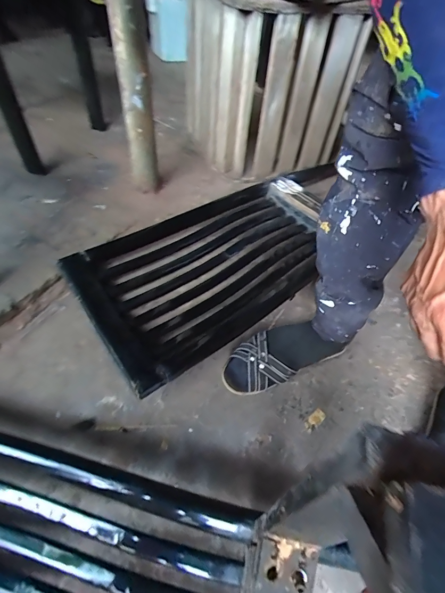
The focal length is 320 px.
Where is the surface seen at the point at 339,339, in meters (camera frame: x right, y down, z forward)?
(0.208, 0.077, 0.575)

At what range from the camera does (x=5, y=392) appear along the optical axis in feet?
2.020

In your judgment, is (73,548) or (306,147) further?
(306,147)

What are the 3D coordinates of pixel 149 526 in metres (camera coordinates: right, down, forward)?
(-0.111, 0.350, 0.493)

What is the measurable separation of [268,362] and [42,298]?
0.523 meters

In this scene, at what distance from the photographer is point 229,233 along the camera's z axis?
0.852m

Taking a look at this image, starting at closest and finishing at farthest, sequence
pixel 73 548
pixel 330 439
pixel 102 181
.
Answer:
pixel 73 548 < pixel 330 439 < pixel 102 181

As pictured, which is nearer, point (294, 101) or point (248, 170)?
point (294, 101)

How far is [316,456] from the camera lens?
557mm

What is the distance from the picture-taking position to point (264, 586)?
1.215 feet

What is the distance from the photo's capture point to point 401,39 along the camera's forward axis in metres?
0.270

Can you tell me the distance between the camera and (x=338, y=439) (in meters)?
0.570

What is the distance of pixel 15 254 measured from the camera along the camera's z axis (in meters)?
0.784

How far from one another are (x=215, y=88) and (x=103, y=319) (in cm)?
72.0

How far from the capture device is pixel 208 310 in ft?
2.349

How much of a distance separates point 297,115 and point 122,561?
43.25 inches

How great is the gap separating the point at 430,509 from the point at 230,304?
0.582m

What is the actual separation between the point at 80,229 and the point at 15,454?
0.567 meters

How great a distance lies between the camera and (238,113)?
910mm

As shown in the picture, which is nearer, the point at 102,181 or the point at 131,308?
the point at 131,308

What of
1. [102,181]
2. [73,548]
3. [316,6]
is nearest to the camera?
[73,548]

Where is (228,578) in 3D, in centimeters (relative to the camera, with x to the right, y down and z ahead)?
(0.7, 35.9, 41.3)

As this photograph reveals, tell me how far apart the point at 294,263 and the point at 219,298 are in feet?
0.655
